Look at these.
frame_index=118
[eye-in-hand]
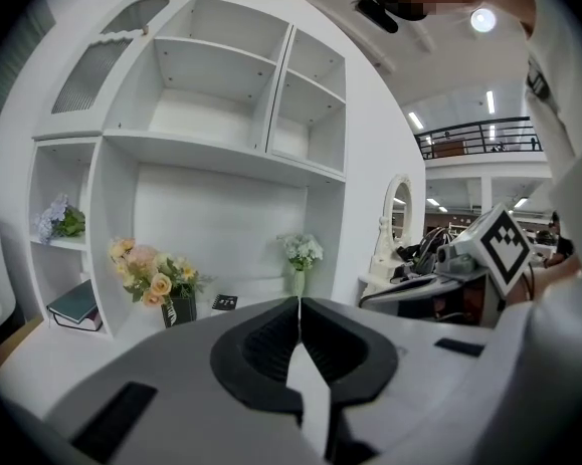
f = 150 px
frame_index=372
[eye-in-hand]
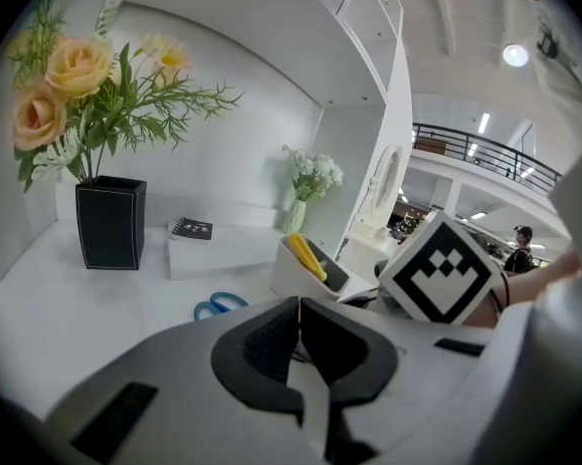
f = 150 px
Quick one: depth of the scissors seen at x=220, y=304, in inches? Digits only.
7.0
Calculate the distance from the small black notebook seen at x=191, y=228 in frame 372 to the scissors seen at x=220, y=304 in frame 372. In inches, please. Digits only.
8.5
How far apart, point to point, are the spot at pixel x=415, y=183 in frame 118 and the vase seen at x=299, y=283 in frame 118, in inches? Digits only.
68.2
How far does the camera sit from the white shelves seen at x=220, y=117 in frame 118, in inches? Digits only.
18.7
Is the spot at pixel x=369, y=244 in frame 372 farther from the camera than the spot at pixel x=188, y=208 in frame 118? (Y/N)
Y
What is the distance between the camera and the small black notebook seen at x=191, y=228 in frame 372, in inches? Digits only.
12.3
